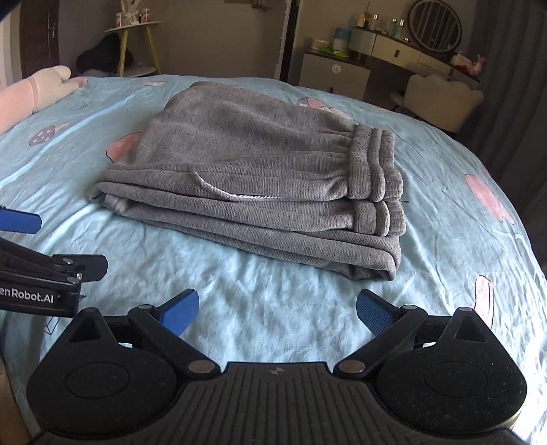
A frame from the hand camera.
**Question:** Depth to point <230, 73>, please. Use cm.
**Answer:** 161.5

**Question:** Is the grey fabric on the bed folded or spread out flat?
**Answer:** Folded into a bundle

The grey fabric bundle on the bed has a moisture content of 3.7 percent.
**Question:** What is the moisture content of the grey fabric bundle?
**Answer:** The grey fabric bundle has a moisture content of 3.7 percent.

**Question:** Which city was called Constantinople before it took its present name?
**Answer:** Istanbul was formerly called Constantinople.

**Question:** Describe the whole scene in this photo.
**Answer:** A folded bundle of grey fabric lies on a bed with a light blue cover that has pinkish shapes printed on it. Black gripper parts show along the bottom and left edges. Furniture, including a small table with light wooden legs, stands in the background.

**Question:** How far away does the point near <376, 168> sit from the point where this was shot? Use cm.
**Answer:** 20.5

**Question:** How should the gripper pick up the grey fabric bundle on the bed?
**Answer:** Grasp it gently through all its layers and lift slowly so that it doesn't come undone.

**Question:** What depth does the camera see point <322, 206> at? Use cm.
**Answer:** 21.2

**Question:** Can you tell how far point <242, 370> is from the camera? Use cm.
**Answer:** 5.6

